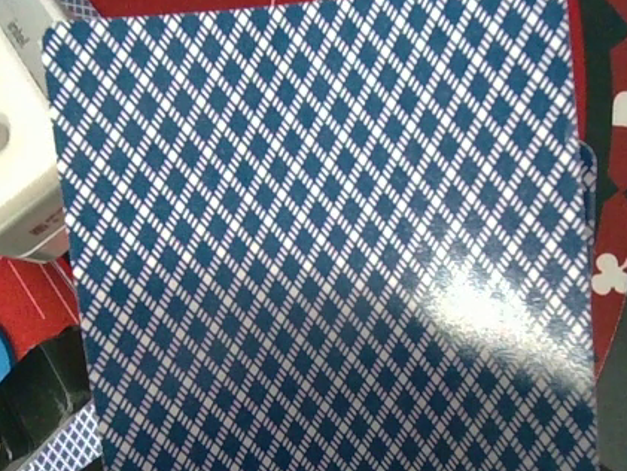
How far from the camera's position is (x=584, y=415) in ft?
0.21

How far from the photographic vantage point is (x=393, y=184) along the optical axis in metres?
0.07

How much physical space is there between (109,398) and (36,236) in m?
0.05

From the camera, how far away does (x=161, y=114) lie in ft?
0.22

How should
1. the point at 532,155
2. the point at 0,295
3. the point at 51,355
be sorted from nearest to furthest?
the point at 532,155 → the point at 51,355 → the point at 0,295

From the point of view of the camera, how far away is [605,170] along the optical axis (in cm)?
20.5

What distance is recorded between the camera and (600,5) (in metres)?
0.21

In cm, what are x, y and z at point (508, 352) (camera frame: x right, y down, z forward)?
(2.2, 1.3, 6.5)

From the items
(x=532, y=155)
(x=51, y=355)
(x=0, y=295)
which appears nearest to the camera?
(x=532, y=155)

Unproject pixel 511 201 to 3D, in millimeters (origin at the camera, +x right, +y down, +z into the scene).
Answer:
(22, -4, 65)

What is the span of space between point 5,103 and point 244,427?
6.8 centimetres

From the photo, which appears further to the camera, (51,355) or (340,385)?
(51,355)

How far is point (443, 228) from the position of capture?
2.59 inches

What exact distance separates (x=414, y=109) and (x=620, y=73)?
0.18m

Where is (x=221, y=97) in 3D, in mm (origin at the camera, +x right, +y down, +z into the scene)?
(-11, -16, 67)

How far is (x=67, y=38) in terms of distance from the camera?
68 millimetres

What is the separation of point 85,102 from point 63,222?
0.172 ft

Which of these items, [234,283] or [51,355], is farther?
[51,355]

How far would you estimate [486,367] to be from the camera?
6.6 centimetres

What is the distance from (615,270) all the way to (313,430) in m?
0.17

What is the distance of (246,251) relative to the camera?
0.07 meters

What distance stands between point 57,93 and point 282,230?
0.03 meters

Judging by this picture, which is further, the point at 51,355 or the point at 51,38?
the point at 51,355
